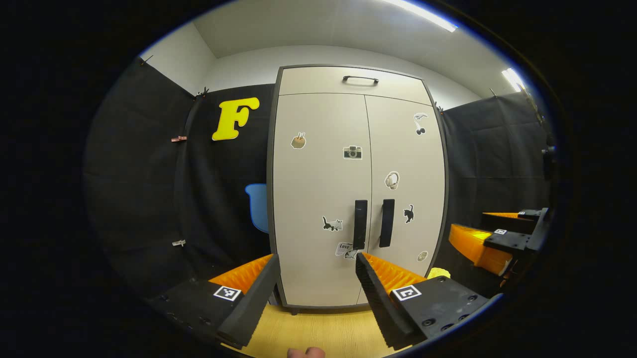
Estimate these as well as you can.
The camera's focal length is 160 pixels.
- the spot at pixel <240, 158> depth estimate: 78.9 cm.
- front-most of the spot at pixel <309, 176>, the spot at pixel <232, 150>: The spot at pixel <309, 176>.
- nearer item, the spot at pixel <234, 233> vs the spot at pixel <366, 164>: The spot at pixel <366, 164>.
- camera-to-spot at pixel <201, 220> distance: 71.9 cm.
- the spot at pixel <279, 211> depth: 40.1 cm.
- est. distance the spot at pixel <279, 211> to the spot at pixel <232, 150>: 60.8 cm.
